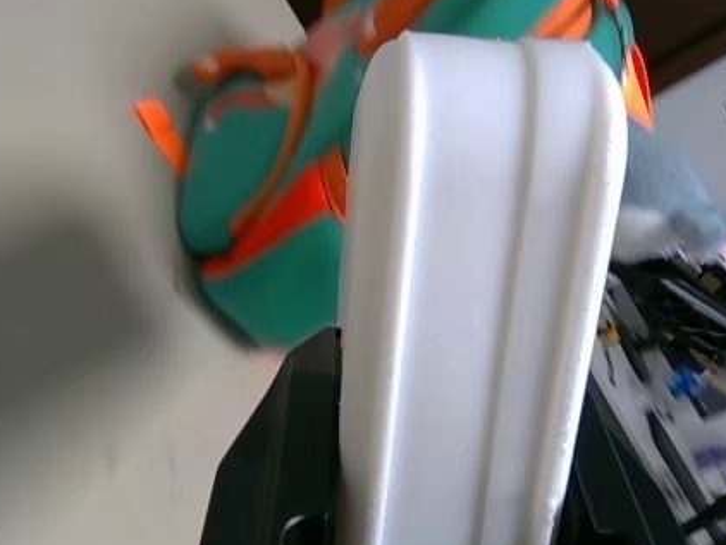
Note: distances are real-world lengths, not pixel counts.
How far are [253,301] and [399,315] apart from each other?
291 mm

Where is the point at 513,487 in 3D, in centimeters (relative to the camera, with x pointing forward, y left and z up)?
(8.2, -1.9, -2.7)

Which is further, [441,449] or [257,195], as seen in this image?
[257,195]

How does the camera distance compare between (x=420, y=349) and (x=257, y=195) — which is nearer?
(x=420, y=349)

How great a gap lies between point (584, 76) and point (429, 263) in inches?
1.04

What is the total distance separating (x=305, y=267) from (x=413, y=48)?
273 millimetres

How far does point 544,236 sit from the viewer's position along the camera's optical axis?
0.076m

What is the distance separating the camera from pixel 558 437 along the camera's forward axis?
8.1 cm

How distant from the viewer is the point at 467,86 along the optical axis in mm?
75

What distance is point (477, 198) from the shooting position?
0.075m

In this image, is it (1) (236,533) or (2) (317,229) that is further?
(2) (317,229)

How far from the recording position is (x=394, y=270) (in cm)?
7.6

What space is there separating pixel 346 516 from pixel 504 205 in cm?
4.3

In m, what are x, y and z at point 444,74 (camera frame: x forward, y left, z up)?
(0.075, -0.009, 0.021)

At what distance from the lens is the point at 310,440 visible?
3.52 inches

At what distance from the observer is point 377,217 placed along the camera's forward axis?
0.076 meters

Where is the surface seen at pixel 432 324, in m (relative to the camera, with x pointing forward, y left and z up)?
(0.078, -0.008, -0.006)

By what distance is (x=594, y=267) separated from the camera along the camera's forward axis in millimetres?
77

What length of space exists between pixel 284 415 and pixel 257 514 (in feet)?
0.058

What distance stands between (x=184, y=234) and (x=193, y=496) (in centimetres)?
15.2

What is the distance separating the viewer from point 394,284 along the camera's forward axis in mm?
76
